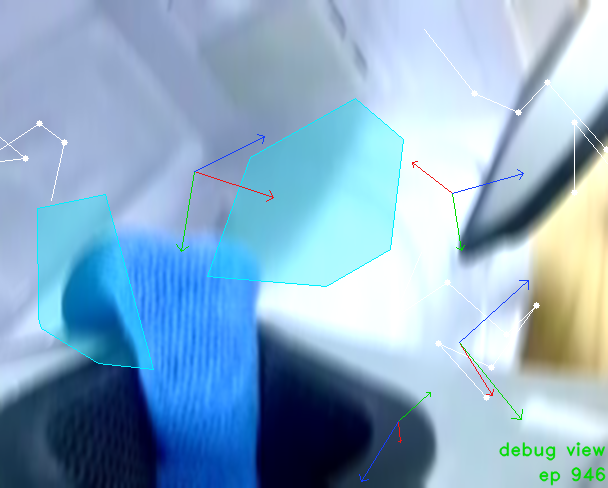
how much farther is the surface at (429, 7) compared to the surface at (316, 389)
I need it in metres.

0.056 m

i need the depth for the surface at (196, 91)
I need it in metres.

0.243 m

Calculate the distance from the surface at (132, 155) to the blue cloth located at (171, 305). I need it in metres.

0.250 m

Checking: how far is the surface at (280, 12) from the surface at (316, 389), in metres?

0.175 m

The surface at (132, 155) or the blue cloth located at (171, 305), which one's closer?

The blue cloth located at (171, 305)

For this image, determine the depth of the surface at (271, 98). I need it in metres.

0.215 m

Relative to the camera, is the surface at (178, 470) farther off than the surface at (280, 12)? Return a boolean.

False

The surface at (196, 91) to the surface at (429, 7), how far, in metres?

0.183 m

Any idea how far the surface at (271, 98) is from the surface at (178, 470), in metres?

0.206 m

